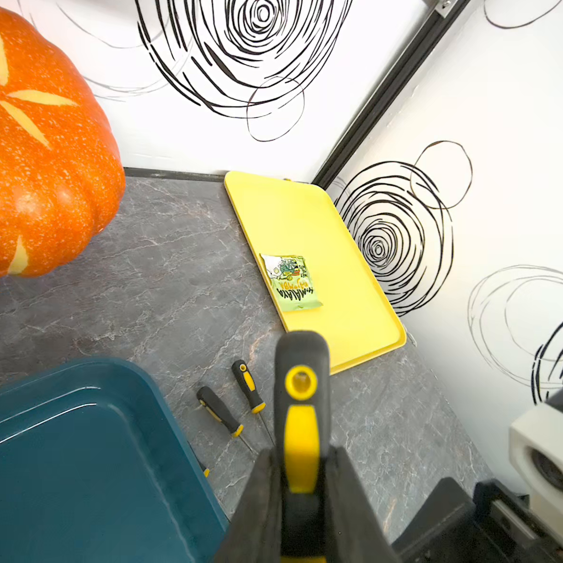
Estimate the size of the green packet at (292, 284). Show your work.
Actual size: about 9.1 cm
Edges: (282, 255), (302, 309)
Apparent size = sqrt((302 - 282)^2 + (309 - 255)^2) = 58 px
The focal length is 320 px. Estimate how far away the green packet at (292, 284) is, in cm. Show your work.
Distance from the camera = focal length * actual size / apparent size = 320 * 9.1 / 58 = 50.2 cm
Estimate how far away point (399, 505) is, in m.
0.42
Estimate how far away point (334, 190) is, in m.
0.80
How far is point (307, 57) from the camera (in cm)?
52.8
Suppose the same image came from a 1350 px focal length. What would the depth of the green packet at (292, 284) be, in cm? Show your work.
Distance from the camera = focal length * actual size / apparent size = 1350 * 9.1 / 58 = 211.8 cm
